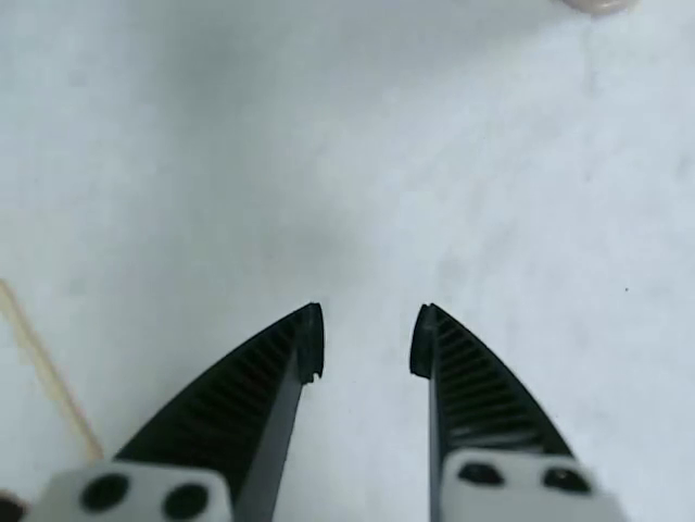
The point at (148, 164): more than 500 mm from the lens or not?
A) No
B) Yes
A) No
Between the point at (399, 248) and the point at (633, 165), what's the distance?
A) 26 mm
B) 100 mm
C) 194 mm
D) 51 mm
B) 100 mm
depth of the point at (253, 404)
A) 162 mm
B) 268 mm
C) 98 mm
C) 98 mm
Say the depth of the point at (77, 56).
A) 121 mm
B) 231 mm
B) 231 mm
Taking 150 mm as the threshold, is the point at (76, 332) beyond it from the camera?
A) No
B) Yes
B) Yes
